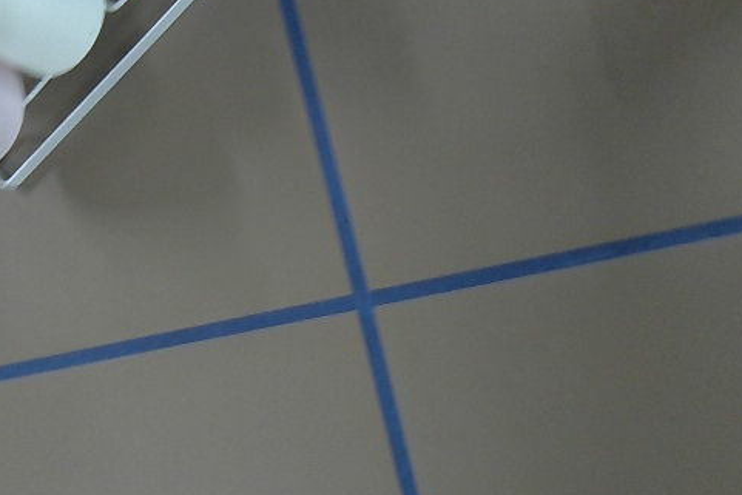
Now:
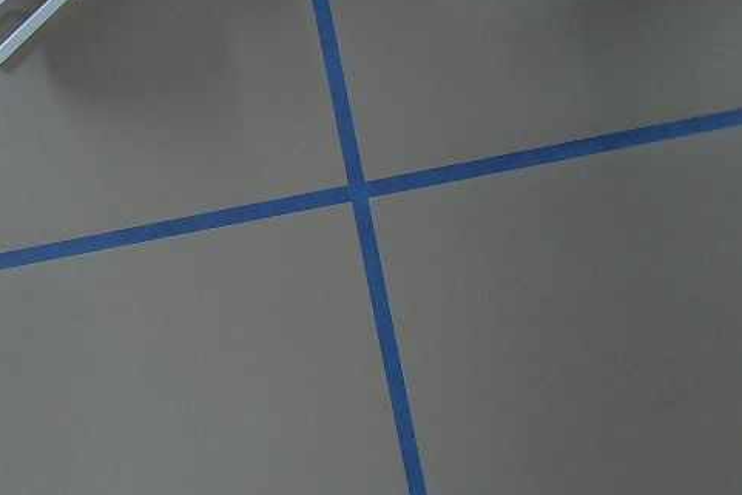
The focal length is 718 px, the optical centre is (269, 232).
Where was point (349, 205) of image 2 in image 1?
[354, 314]
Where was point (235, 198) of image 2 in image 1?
[242, 308]
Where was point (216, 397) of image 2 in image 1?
out of view
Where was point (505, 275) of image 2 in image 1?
[511, 383]
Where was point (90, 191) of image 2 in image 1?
[106, 303]
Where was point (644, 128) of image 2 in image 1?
[653, 233]
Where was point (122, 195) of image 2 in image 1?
[136, 306]
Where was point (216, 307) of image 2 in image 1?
[228, 414]
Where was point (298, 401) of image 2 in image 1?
out of view
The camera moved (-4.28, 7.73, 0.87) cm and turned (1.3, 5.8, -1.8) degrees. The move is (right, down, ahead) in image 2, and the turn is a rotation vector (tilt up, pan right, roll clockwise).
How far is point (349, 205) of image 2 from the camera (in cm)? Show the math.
In image 1: (354, 314)
Lens distortion: small
Without the rotation = (354, 314) rotated by (-1.3, -5.8, 1.8) degrees = (278, 331)
Disparity in y = 331 - 205 = 126 px
Pixels from centre = 331 - 232 = 99 px
Depth = (focal length · move down - pixels from centre · move ahead) / disparity = (718 · 7.73 - 99 · 0.87) / 126 = (5550.14 - 86.13) / 126 = 5464.01 / 126 = 43.4 cm
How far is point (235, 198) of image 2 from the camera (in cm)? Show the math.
In image 1: (242, 308)
Lens distortion: small
Without the rotation = (242, 308) rotated by (-1.3, -5.8, 1.8) degrees = (166, 323)
Disparity in y = 323 - 198 = 125 px
Pixels from centre = 323 - 232 = 91 px
Depth = (focal length · move down - pixels from centre · move ahead) / disparity = (718 · 7.73 - 91 · 0.87) / 125 = (5550.14 - 79.17) / 125 = 5470.97 / 125 = 43.8 cm
